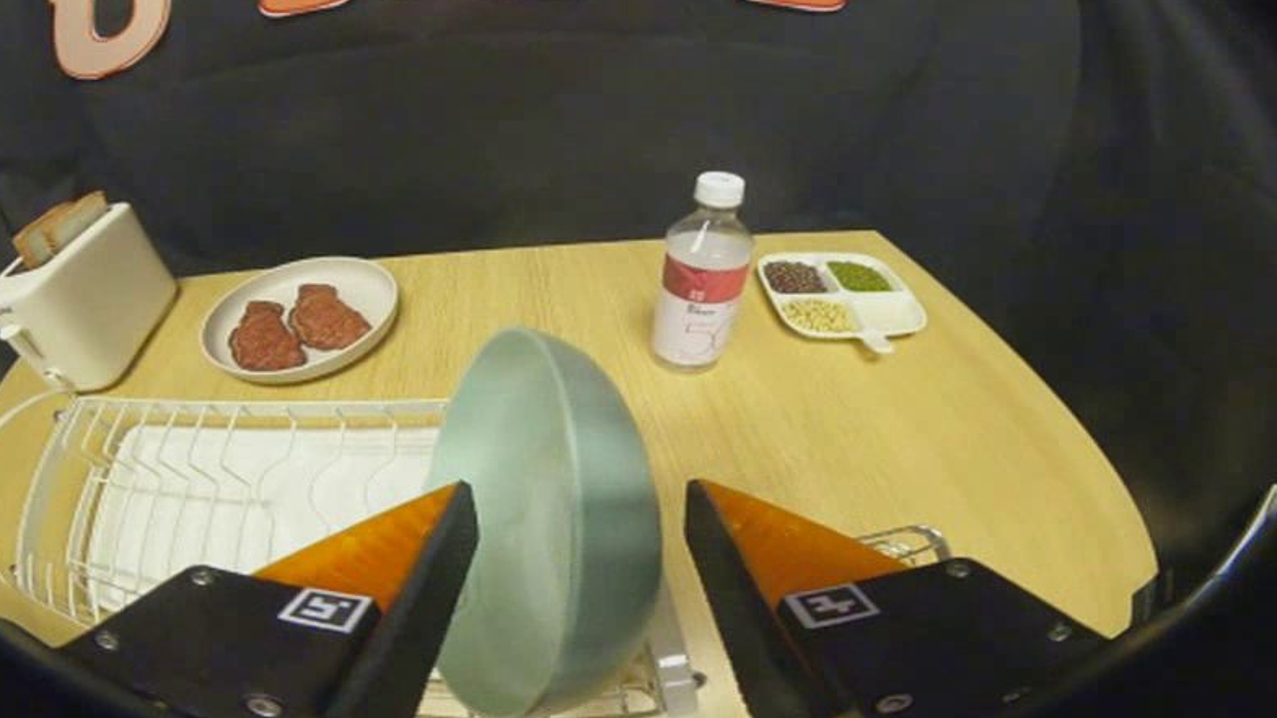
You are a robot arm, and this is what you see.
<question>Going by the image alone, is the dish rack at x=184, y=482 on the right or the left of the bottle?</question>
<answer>Left</answer>
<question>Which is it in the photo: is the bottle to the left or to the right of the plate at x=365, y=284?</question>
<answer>Right</answer>
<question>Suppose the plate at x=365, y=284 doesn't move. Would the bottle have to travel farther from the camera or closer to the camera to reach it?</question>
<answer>Farther</answer>
